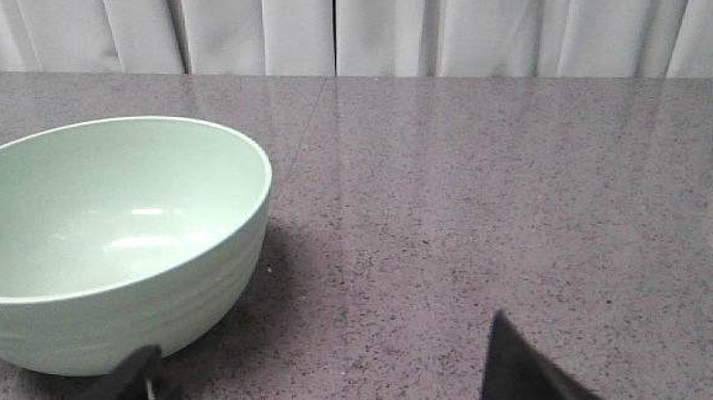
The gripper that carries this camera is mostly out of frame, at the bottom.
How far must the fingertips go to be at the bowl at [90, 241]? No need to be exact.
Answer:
About 348 mm.
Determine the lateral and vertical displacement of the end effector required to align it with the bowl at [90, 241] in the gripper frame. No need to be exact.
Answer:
Left 162 mm, down 94 mm.
